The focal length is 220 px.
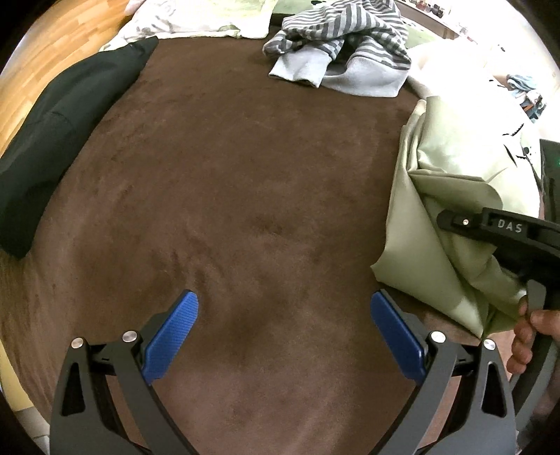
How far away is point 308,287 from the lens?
0.544ft

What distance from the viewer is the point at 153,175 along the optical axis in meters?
0.189

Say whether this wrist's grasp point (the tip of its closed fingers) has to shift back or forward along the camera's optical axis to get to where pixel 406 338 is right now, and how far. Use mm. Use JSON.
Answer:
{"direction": "back", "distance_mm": 62}

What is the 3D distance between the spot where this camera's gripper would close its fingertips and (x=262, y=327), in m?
0.045

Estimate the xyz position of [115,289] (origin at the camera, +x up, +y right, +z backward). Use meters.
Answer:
(-0.051, -0.145, -0.141)

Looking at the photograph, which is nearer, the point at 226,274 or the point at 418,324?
the point at 418,324

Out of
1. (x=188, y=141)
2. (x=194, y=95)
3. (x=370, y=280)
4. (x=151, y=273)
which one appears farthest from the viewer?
(x=194, y=95)

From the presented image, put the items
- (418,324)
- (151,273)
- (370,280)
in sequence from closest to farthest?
(418,324) → (151,273) → (370,280)

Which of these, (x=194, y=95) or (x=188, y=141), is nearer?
(x=188, y=141)

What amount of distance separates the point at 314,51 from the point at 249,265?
344 millimetres

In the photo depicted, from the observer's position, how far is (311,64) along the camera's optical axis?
264 millimetres

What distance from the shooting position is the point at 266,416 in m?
0.121

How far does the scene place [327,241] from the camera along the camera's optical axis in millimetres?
184

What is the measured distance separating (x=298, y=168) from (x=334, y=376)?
19.5cm

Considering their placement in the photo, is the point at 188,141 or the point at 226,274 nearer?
the point at 226,274

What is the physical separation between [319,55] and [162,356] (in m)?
0.405

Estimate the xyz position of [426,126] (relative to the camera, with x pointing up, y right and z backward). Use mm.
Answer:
(127, 178, -196)

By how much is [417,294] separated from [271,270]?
0.132 meters

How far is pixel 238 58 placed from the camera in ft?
0.986

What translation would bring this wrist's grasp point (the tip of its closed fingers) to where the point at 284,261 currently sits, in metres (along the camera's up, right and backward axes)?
(0.010, 0.003, -0.042)

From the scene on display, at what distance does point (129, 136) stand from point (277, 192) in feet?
0.693

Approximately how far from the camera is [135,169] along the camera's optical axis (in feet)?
0.621

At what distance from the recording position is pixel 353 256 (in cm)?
18.1

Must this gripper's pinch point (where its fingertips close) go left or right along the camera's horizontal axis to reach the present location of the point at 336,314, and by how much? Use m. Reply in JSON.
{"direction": "right", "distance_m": 0.044}

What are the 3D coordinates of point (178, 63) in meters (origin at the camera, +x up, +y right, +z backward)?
(0.328, -0.201, -0.289)

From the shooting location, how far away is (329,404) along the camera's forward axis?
0.422ft

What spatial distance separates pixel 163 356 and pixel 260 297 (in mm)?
97
